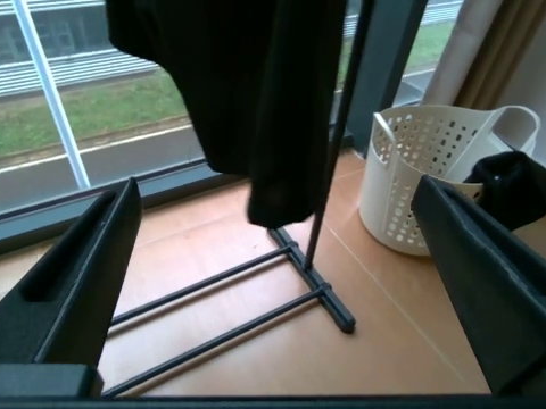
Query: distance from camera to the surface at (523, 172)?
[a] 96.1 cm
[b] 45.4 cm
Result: [a]
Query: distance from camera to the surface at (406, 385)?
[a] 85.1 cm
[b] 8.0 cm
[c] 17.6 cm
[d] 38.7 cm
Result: [a]
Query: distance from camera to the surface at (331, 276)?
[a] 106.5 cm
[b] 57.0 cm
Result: [a]
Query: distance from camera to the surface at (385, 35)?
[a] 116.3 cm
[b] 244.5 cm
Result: [a]
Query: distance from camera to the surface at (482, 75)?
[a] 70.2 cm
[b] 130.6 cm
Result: [b]
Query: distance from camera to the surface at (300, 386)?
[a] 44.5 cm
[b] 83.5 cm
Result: [b]
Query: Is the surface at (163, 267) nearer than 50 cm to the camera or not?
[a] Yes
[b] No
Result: [b]
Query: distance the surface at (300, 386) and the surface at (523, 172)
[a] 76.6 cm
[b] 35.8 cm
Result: [a]
